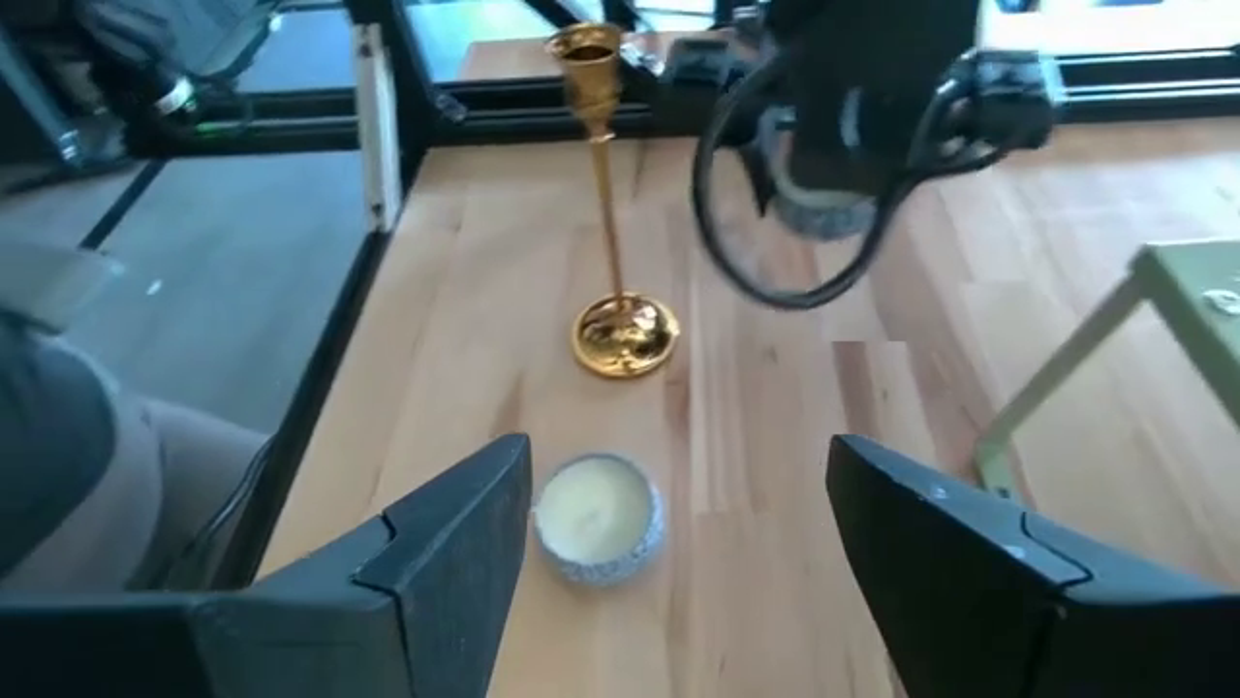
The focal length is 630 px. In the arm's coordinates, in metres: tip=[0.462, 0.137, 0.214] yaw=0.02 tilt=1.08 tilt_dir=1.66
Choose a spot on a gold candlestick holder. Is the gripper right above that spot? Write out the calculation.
Gold candlestick holder: at (620, 330)
Spot straight below the gripper: below the image
Error right in the image ≈ -0.044 m
Error up in the image ≈ 0.209 m
Image right, in the arm's axes = (cos(yaw), sin(yaw)) = (cos(0.02), sin(0.02)) = (1.000, 0.020)
Image up, in the arm's axes = (-sin(yaw), cos(yaw)) = (-0.020, 1.000)
Move = error right × image right + error up × image up = -0.044 × (1.000, 0.020) + 0.209 × (-0.020, 1.000) = (-0.048, 0.208) m
New position = tip + move = (0.462, 0.137) + (-0.048, 0.208) = (0.414, 0.345) m
Length of the move = √((-0.048)² + 0.208²) = 0.213 m
Lined up (within 0.02 m)? 0.213 ≥ 0.02, so no
